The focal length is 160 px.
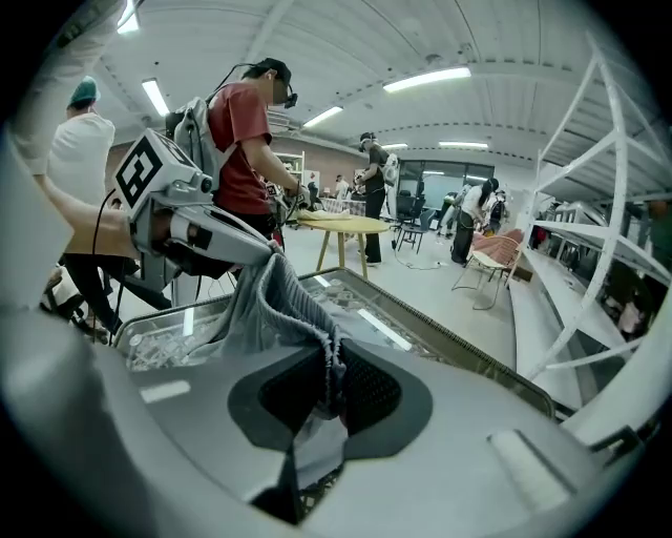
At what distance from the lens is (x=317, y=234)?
349.8 cm

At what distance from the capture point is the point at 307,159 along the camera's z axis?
14.185ft

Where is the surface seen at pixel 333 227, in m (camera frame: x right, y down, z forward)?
(-0.015, -0.177, 0.789)

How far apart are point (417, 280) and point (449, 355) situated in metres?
1.781

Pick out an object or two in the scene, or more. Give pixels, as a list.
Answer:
- ribbed waistband (275,299)

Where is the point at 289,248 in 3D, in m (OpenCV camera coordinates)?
(-0.811, -0.242, 2.666)

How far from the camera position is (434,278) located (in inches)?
73.46

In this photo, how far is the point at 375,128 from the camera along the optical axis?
141.36 inches

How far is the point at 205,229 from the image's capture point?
11.7 cm

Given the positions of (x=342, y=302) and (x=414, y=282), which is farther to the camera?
(x=414, y=282)

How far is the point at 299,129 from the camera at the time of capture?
11.592 feet

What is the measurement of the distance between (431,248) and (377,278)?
2.021 m

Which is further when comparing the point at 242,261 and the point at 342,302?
the point at 342,302

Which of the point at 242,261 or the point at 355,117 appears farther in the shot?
the point at 355,117

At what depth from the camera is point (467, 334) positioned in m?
1.007

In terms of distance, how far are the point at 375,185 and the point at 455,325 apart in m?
1.689

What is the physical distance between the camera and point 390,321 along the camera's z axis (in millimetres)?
320

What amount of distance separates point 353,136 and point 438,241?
13.523ft
